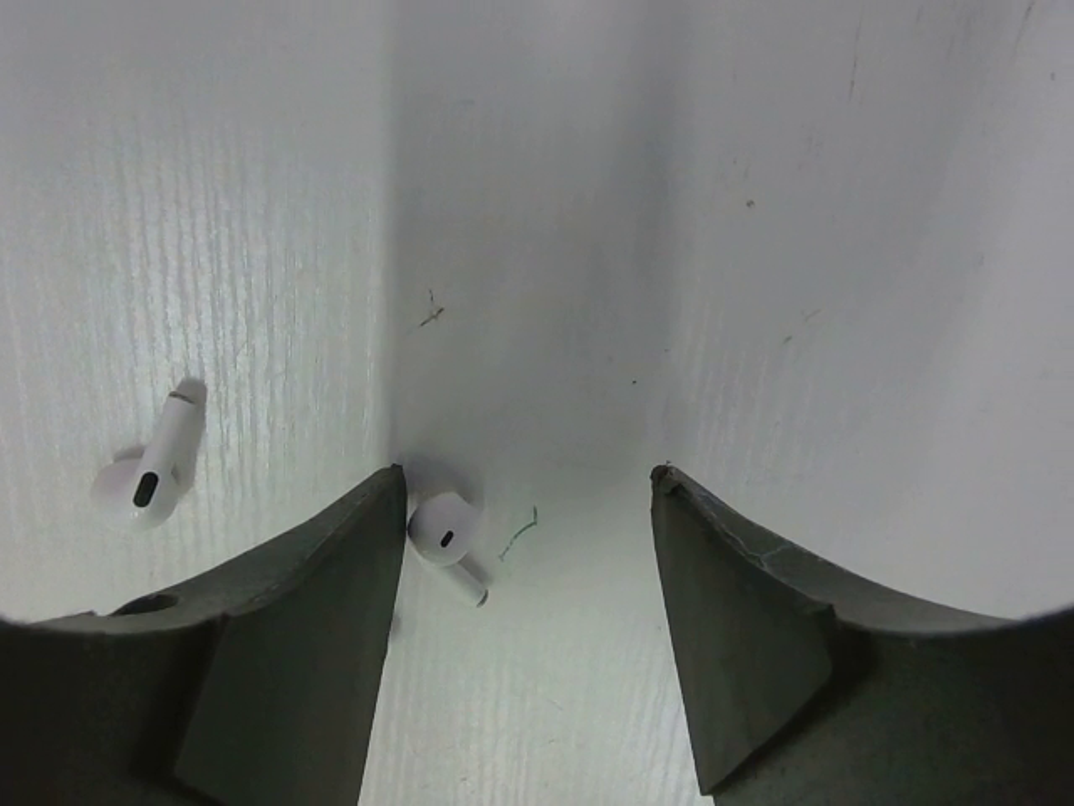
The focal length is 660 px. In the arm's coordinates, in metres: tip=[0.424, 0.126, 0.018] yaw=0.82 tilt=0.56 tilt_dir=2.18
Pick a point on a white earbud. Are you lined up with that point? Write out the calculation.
White earbud: at (136, 494)
Going straight down, the gripper lands at: (525, 468)
Offset right in the picture: about -0.080 m
Offset up in the picture: about 0.005 m (measured in the arm's xy plane; from this camera angle, the point appears below the landing spot)
Picture right, in the arm's axes = (cos(yaw), sin(yaw)) = (cos(0.82), sin(0.82)) = (0.682, 0.731)
Picture up, in the arm's axes = (-sin(yaw), cos(yaw)) = (-0.731, 0.682)
Move = offset right * picture right + offset up * picture up = -0.080 * (0.682, 0.731) + 0.005 * (-0.731, 0.682) = (-0.058, -0.055) m
Target = tip + move = (0.424, 0.126) + (-0.058, -0.055) = (0.366, 0.071) m
Distance to move = sqrt((-0.058)^2 + (-0.055)^2) = 0.080 m
Lined up (within 0.02 m)? 0.080 >= 0.02, so no
